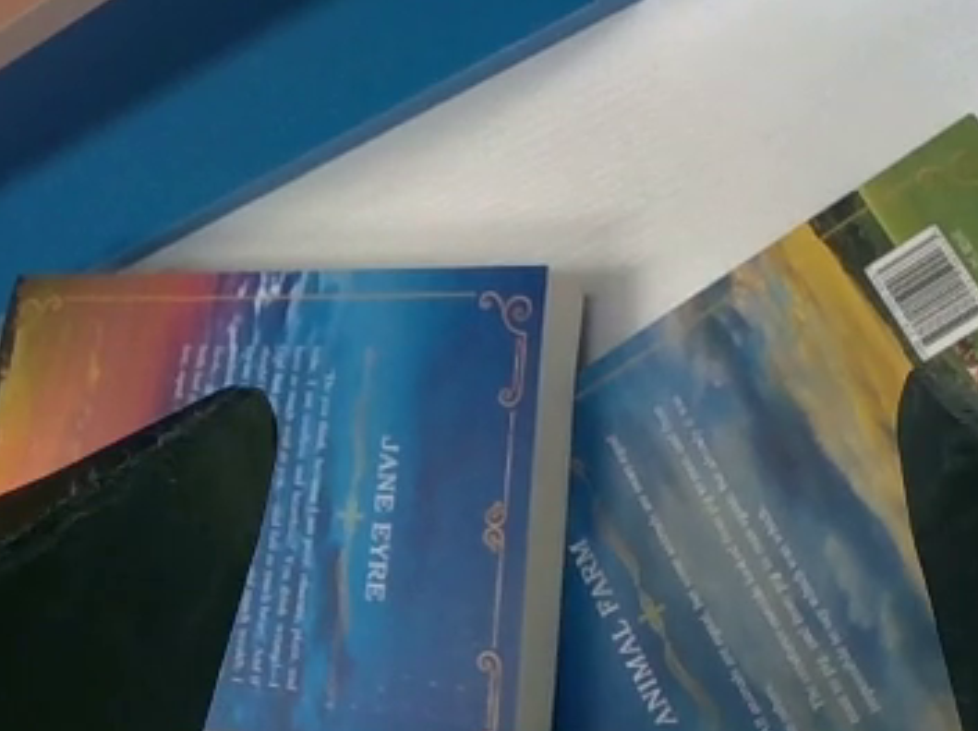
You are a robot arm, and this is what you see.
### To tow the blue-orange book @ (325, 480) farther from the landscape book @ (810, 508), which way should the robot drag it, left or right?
Left.

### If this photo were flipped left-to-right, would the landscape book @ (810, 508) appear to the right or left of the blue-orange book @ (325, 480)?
Left.

